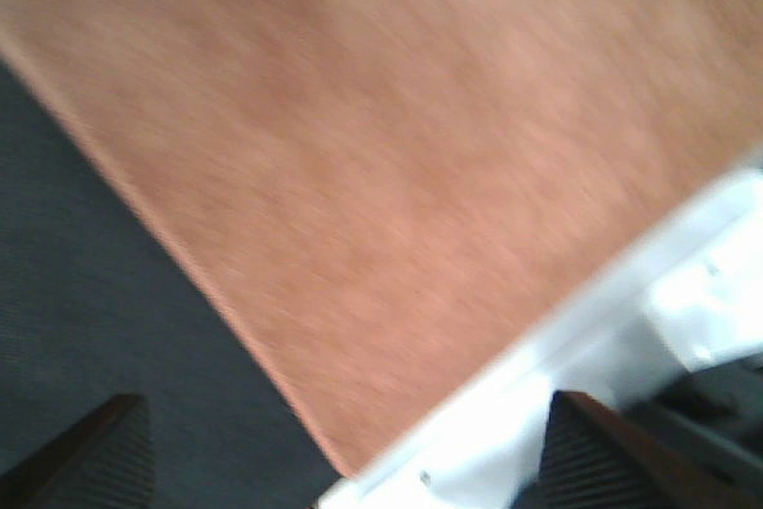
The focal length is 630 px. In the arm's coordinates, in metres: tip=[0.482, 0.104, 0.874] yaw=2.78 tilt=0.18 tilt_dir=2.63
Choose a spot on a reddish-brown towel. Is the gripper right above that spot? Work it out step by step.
Reddish-brown towel: at (364, 106)
Spot straight below the gripper: (278, 216)
Error right in the image: about 0.033 m
Error up in the image: about 0.042 m
Image right, in the arm's axes = (cos(yaw), sin(yaw)) = (cos(2.78), sin(2.78)) = (-0.935, 0.354)
Image up, in the arm's axes = (-sin(yaw), cos(yaw)) = (-0.354, -0.935)
Move = error right * image right + error up * image up = 0.033 * (-0.935, 0.354) + 0.042 * (-0.354, -0.935) = (-0.046, -0.028) m
Goal = tip + move = (0.482, 0.104) + (-0.046, -0.028) = (0.436, 0.076) m
Distance to move = sqrt((-0.046)^2 + (-0.028)^2) = 0.054 m
Lined up (within 0.02 m)? 0.054 >= 0.02, so no
